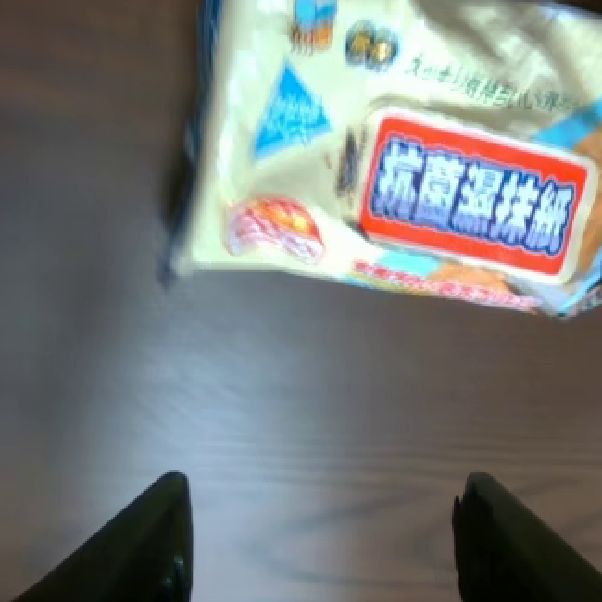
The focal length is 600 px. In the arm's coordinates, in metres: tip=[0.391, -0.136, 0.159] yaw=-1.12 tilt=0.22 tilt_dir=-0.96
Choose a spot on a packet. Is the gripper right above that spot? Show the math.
Packet: at (460, 136)
Going straight down, the gripper lands at: (234, 238)
Gap right in the image ~ 0.078 m
Gap up in the image ~ 0.035 m
Image right, in the arm's axes = (cos(yaw), sin(yaw)) = (cos(-1.12), sin(-1.12)) = (0.436, -0.900)
Image up, in the arm's axes = (-sin(yaw), cos(yaw)) = (0.900, 0.436)
Move = gap right * image right + gap up * image up = 0.078 * (0.436, -0.900) + 0.035 * (0.900, 0.436) = (0.066, -0.055) m
Goal = tip + move = (0.391, -0.136) + (0.066, -0.055) = (0.457, -0.191) m
Length of the move = sqrt(0.066**2 + (-0.055)**2) = 0.086 m
Lined up (within 0.02 m)? 0.086 >= 0.02, so no
